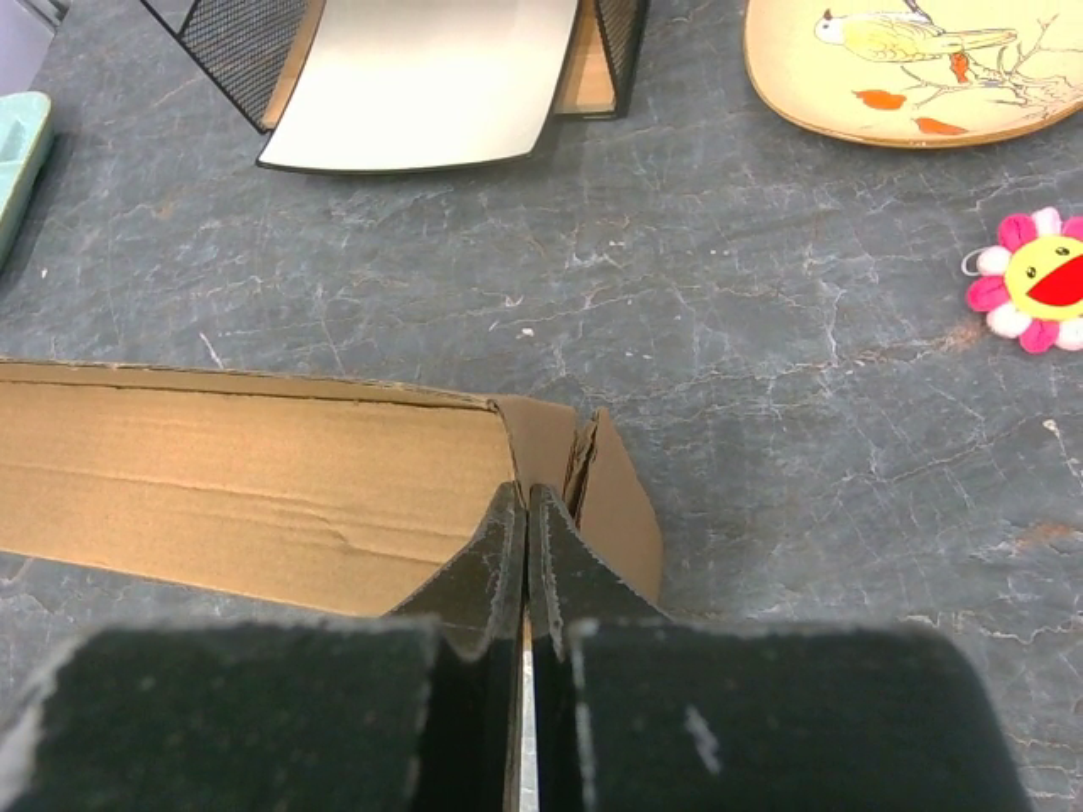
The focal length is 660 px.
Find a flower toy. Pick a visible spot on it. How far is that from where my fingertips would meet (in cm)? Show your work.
Where the fingertips would meet: pixel (530, 500), depth ≈ 14.9 cm
Flower toy: pixel (1028, 291), depth ≈ 30.4 cm
Ahead = object depth - fingertip depth = 30.4 - 14.9 = 15.5 cm
Right of the fingertips ≈ 22.9 cm
Down from the fingertips ≈ -7.5 cm
Straight-line distance = √(ahead² + right² + down²) = √(15.5² + 22.9² + (-7.5)²) = 28.7 cm
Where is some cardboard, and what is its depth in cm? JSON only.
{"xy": [302, 491], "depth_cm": 19.2}
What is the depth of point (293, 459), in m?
0.196
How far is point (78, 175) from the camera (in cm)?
59.2
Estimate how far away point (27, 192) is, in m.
0.588
